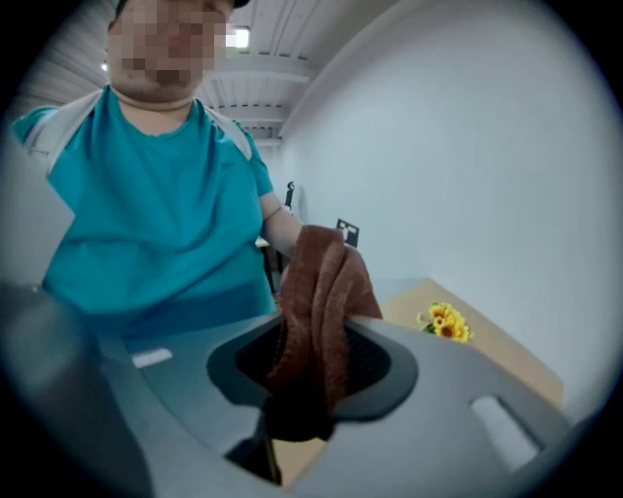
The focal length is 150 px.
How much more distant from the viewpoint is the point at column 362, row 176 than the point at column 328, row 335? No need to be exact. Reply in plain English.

About 1055 millimeters.

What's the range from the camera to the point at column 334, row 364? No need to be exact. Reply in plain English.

Roughly 82 millimeters.

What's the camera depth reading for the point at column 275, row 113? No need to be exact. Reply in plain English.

The depth is 2415 millimeters.

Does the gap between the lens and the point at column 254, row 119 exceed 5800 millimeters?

No

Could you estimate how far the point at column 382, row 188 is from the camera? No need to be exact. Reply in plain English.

Around 988 millimeters.

